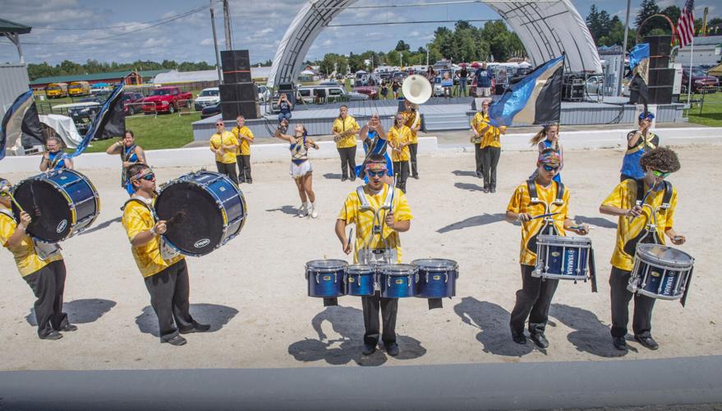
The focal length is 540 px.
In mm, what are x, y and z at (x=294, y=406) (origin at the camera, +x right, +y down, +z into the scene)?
(-246, 743, 1983)

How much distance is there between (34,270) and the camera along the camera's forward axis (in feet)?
17.7

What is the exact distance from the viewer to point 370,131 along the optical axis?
10.4 m

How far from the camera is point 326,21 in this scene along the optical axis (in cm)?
2678

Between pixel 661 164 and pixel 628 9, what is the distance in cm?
2825

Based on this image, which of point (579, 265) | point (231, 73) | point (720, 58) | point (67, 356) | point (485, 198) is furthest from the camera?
point (720, 58)

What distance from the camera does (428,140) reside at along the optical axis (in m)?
16.2

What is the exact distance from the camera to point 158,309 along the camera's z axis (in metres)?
5.24

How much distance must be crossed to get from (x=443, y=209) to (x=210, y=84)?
2791 inches

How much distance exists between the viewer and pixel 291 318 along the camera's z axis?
595 cm

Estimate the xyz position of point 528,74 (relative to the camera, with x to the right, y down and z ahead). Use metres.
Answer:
(2.90, -2.27, 9.28)

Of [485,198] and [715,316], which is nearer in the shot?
[715,316]

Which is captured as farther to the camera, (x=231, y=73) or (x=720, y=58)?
(x=720, y=58)

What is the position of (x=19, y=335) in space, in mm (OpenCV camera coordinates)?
(-3681, 1403, 5773)

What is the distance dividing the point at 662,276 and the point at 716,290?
2.68m

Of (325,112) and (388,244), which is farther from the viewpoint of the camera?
(325,112)

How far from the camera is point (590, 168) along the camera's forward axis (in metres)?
13.6

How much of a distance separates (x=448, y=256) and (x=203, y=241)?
401cm

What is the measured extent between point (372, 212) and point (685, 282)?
2.60 meters

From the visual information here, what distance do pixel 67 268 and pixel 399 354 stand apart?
5641mm

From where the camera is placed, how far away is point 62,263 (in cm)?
575

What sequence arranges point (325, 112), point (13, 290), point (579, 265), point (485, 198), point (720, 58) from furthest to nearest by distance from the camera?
point (720, 58) → point (325, 112) → point (485, 198) → point (13, 290) → point (579, 265)

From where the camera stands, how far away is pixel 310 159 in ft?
53.3
